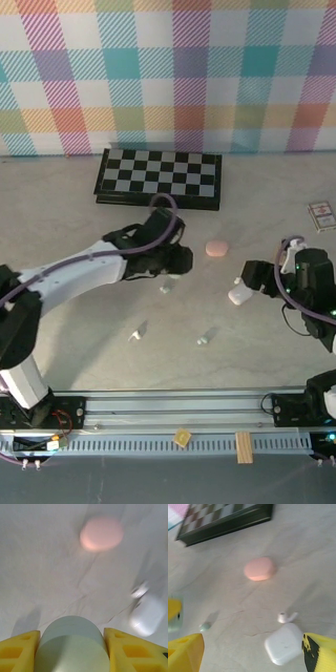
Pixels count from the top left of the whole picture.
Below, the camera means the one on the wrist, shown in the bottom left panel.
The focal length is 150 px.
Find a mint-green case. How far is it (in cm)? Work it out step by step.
Pixel: (72, 643)
Edge pixels: (39, 644), (105, 644)
Span in the image = 105 − 39 = 66 px
Actual span ≈ 3.1 cm
Distance from the camera = focal length × actual span ÷ span in the image = 150 × 3.1 ÷ 66 = 7.0 cm
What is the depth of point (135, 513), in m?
0.249
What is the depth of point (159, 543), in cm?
26.3
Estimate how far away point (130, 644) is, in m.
0.066
